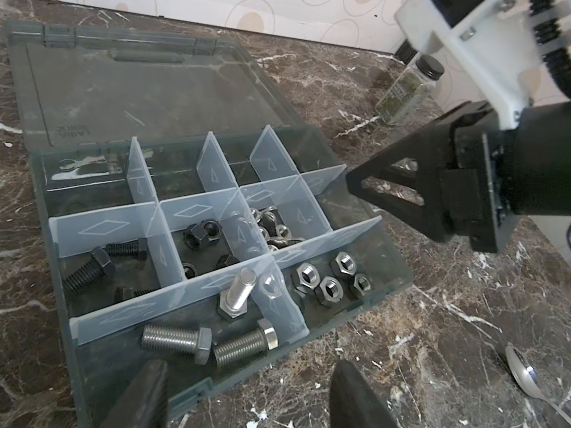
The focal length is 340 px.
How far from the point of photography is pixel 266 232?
352 mm

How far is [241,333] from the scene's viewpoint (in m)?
0.287

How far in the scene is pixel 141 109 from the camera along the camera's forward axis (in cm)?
36.1

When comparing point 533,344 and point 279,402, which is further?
point 533,344

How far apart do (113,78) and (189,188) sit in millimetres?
162

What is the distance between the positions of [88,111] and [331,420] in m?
0.351

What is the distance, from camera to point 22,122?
0.263 meters

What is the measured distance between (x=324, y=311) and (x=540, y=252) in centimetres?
44.5

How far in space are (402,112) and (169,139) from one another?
41.7 cm

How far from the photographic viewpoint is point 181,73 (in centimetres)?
42.2

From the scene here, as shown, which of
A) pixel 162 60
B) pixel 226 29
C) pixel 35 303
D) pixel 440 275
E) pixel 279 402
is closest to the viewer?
pixel 35 303

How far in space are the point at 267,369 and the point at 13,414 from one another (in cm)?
17.4

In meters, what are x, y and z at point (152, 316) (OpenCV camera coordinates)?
(-0.101, 0.071, 0.249)

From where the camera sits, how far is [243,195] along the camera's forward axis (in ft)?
0.949

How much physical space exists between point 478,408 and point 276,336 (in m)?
0.231

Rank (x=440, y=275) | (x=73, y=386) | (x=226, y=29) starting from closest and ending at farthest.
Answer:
(x=73, y=386) → (x=440, y=275) → (x=226, y=29)

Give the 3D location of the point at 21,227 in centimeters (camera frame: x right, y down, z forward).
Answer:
(-20.8, 1.0, 24.5)

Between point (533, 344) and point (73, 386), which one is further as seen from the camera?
point (533, 344)

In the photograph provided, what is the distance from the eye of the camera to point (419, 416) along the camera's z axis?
0.334 meters

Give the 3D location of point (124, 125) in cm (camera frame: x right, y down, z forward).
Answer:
(-17.3, -8.8, 33.9)

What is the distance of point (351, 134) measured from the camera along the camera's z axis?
528 millimetres

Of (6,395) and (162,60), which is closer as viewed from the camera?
(6,395)

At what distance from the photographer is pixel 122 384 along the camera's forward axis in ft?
0.752
